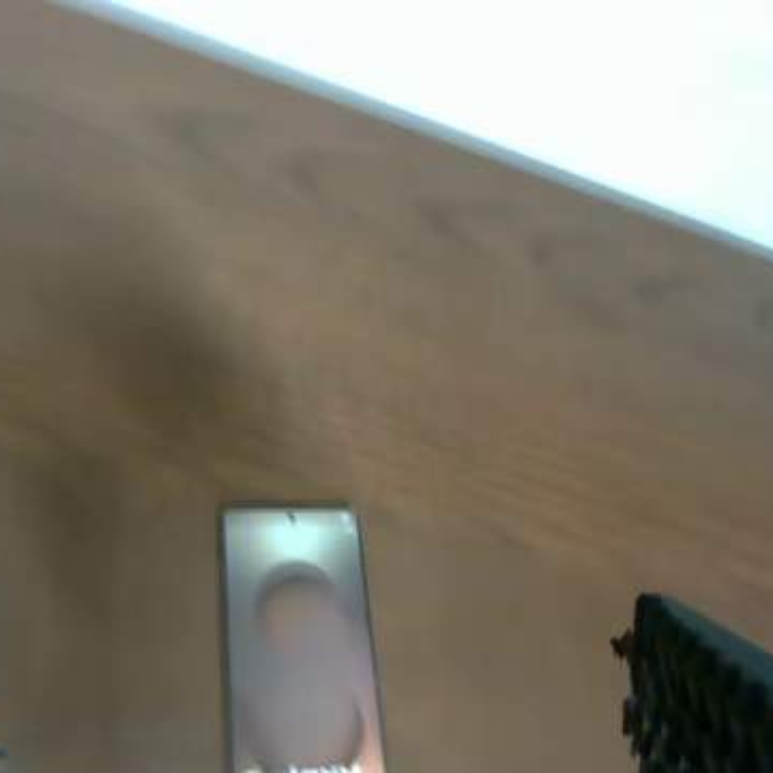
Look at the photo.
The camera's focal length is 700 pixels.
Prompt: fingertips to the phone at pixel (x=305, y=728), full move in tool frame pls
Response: Should be 8 mm left, 226 mm down and 160 mm forward.

